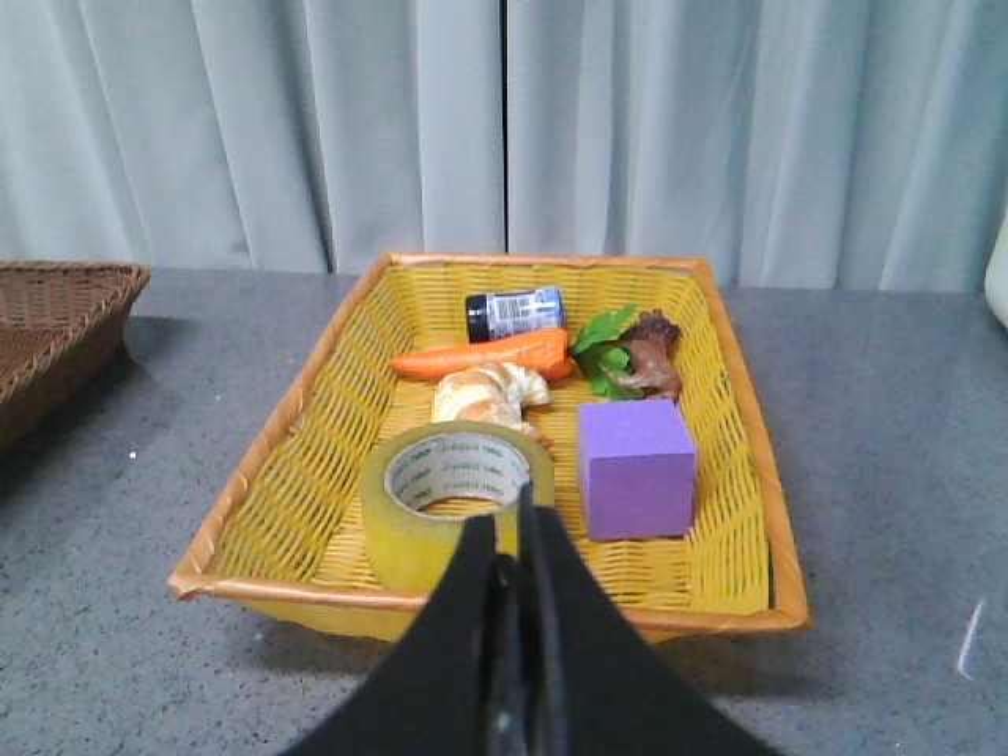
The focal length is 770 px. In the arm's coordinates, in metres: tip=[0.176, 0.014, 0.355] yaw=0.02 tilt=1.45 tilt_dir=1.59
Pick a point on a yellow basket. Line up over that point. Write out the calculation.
Yellow basket: pixel (270, 506)
Spot straight below the gripper: below the picture
Gap right in the picture ~ -0.139 m
Gap up in the picture ~ 0.260 m
Picture right, in the arm's axes = (cos(yaw), sin(yaw)) = (cos(0.02), sin(0.02)) = (1.000, 0.020)
Picture up, in the arm's axes = (-sin(yaw), cos(yaw)) = (-0.020, 1.000)
Move = gap right * picture right + gap up * picture up = -0.139 * (1.000, 0.020) + 0.260 * (-0.020, 1.000) = (-0.144, 0.257) m
Goal = tip + move = (0.176, 0.014) + (-0.144, 0.257) = (0.032, 0.271) m
Length of the move = sqrt((-0.144)**2 + 0.257**2) = 0.295 m
Already lined up (within 0.02 m)? 0.295 >= 0.02, so no
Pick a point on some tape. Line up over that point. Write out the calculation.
Tape: pixel (441, 501)
Spot straight below the gripper: below the picture
Gap right in the picture ~ -0.049 m
Gap up in the picture ~ 0.308 m
Picture right, in the arm's axes = (cos(yaw), sin(yaw)) = (cos(0.02), sin(0.02)) = (1.000, 0.020)
Picture up, in the arm's axes = (-sin(yaw), cos(yaw)) = (-0.020, 1.000)
Move = gap right * picture right + gap up * picture up = -0.049 * (1.000, 0.020) + 0.308 * (-0.020, 1.000) = (-0.055, 0.307) m
Goal = tip + move = (0.176, 0.014) + (-0.055, 0.307) = (0.121, 0.321) m
Length of the move = sqrt((-0.055)**2 + 0.307**2) = 0.312 m
Already lined up (within 0.02 m)? 0.312 >= 0.02, so no
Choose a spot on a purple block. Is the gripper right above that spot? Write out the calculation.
Purple block: pixel (635, 466)
Spot straight below the gripper: below the picture
Gap right in the picture ~ 0.065 m
Gap up in the picture ~ 0.268 m
Picture right, in the arm's axes = (cos(yaw), sin(yaw)) = (cos(0.02), sin(0.02)) = (1.000, 0.020)
Picture up, in the arm's axes = (-sin(yaw), cos(yaw)) = (-0.020, 1.000)
Move = gap right * picture right + gap up * picture up = 0.065 * (1.000, 0.020) + 0.268 * (-0.020, 1.000) = (0.060, 0.269) m
Goal = tip + move = (0.176, 0.014) + (0.060, 0.269) = (0.236, 0.283) m
Length of the move = sqrt(0.060**2 + 0.269**2) = 0.276 m
Lined up (within 0.02 m)? 0.276 >= 0.02, so no
